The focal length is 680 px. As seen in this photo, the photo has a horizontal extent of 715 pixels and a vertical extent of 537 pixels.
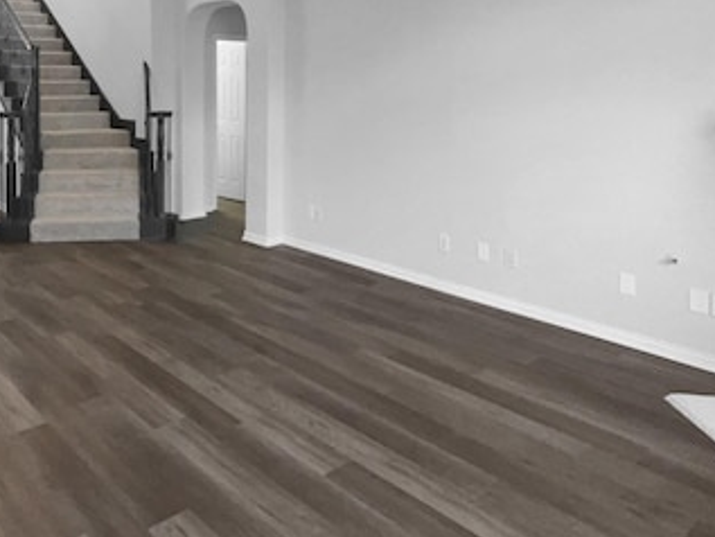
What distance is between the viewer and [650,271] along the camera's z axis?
4.24m

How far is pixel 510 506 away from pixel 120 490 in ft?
4.56

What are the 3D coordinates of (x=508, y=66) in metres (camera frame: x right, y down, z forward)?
(0.96, -1.34, 4.63)

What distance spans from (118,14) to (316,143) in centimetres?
326

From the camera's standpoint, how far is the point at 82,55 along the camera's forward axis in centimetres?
803

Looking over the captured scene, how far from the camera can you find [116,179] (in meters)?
6.82

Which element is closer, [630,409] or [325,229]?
[630,409]

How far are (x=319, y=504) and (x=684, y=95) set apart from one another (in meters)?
2.92

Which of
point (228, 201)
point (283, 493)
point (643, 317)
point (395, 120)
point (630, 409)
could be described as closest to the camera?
point (283, 493)

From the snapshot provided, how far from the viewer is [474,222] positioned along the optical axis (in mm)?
4989

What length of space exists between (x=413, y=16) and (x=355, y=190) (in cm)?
146

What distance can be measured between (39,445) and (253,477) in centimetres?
90

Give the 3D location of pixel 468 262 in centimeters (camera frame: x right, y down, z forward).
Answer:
(73, -6, 507)

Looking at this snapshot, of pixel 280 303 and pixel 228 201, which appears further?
pixel 228 201

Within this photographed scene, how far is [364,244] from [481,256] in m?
1.11

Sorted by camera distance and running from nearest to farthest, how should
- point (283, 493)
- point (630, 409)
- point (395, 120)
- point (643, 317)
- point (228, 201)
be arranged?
point (283, 493) < point (630, 409) < point (643, 317) < point (395, 120) < point (228, 201)

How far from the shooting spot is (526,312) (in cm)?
479

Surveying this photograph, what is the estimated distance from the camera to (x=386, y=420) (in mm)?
3202

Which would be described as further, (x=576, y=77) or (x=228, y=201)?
(x=228, y=201)

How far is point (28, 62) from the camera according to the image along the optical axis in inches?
277

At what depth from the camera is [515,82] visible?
461cm

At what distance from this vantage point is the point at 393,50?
206 inches

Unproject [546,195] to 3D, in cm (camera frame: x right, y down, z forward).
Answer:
(115, -49, 460)
